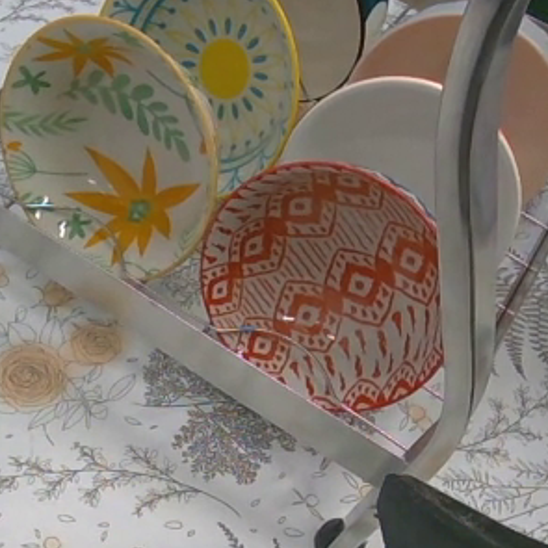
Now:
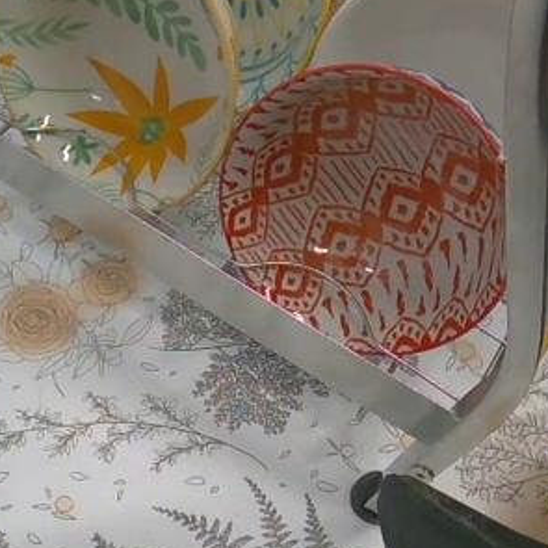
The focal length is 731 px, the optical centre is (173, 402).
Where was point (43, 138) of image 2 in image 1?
[42, 214]
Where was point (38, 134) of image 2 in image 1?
[38, 211]
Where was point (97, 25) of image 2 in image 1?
[94, 119]
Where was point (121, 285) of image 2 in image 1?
[107, 346]
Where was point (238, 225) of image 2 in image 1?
[216, 295]
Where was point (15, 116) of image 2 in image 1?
[19, 194]
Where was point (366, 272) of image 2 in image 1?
[329, 339]
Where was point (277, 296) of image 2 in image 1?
[250, 358]
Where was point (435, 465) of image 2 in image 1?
hidden
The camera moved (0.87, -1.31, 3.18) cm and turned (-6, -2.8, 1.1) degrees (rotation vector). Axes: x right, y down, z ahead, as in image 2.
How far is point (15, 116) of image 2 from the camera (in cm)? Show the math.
In image 1: (19, 194)
Lens distortion: small
Corrected for the turn = (19, 194) rotated by (6, 2.8, -1.1) degrees = (46, 114)
Shift in x = 46 − 15 = 31 px
Pixels from centre = 46 − 173 = -127 px
Depth = (focal length × move right − pixels from centre × move ahead) ÷ shift = (731 × 0.87 − (-127) × 3.18) ÷ 31 = (635.97 − (-403.86)) ÷ 31 = 1039.83 ÷ 31 = 33.5 cm
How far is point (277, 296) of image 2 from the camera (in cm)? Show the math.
In image 1: (250, 358)
Lens distortion: small
Corrected for the turn = (250, 358) rotated by (6, 2.8, -1.1) degrees = (286, 278)
Shift in y = 278 − 296 = -18 px
Pixels from centre = 278 − 402 = -124 px
Depth = (focal length × move down − pixels from centre × move ahead) ÷ shift = (731 × (-1.31) − (-124) × 3.18) ÷ (-18) = (-957.61 − (-394.32)) ÷ (-18) = -563.29 ÷ (-18) = 31.3 cm
